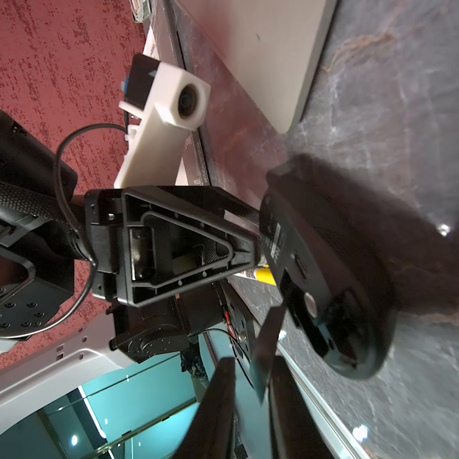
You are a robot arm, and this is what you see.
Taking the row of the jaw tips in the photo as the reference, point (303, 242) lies above it.
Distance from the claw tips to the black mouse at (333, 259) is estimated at 50 millimeters.
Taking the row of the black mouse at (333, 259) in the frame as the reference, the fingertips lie below it.
